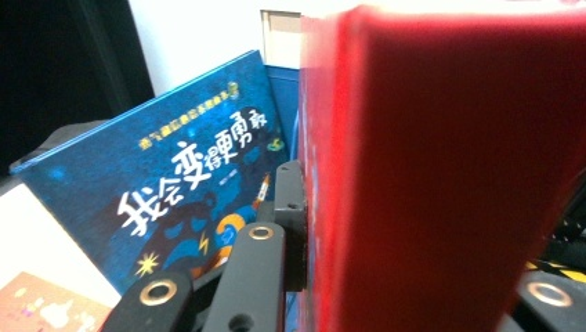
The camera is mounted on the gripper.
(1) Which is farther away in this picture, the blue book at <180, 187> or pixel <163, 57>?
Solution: The more distant is pixel <163, 57>.
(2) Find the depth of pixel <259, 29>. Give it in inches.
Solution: That's 56.2 in.
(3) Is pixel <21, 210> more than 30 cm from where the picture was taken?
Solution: yes
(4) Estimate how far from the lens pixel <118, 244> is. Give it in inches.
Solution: Close to 7.8 in.
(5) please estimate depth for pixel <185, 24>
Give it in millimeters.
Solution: Pixel <185, 24> sits about 1523 mm away.
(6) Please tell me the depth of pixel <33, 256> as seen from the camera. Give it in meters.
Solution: It's 0.449 m away.
